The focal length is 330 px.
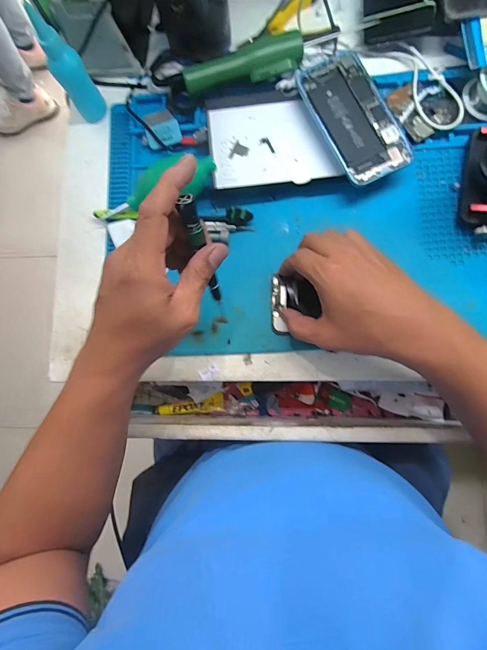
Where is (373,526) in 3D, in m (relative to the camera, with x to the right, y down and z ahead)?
(0.099, 0.153, 0.248)

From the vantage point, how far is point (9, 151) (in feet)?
4.32

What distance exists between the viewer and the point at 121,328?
24.9 cm

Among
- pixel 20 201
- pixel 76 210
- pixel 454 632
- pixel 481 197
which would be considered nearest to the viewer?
pixel 454 632

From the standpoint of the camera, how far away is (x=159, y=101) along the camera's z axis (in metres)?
0.40

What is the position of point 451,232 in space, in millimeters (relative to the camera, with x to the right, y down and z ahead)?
(232, -103, 365)

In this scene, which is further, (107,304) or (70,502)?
(70,502)

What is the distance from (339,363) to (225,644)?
0.25 m

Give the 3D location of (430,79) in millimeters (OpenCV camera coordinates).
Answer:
(218, -285, 381)

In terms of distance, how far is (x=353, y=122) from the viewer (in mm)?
356

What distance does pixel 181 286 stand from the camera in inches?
10.45

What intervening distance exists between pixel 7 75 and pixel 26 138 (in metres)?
0.26

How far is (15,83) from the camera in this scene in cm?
111.8

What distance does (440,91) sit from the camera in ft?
1.25

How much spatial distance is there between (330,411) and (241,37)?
503mm

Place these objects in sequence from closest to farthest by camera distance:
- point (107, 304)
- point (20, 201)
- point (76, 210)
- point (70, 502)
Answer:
point (107, 304)
point (70, 502)
point (76, 210)
point (20, 201)

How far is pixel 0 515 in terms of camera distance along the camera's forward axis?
0.964ft

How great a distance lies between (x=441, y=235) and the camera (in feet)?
1.20

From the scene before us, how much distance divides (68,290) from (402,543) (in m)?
0.41

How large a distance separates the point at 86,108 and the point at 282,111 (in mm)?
236

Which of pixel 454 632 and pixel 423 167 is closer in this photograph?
pixel 454 632

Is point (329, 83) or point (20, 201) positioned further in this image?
point (20, 201)

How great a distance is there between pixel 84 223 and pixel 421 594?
45.6 centimetres
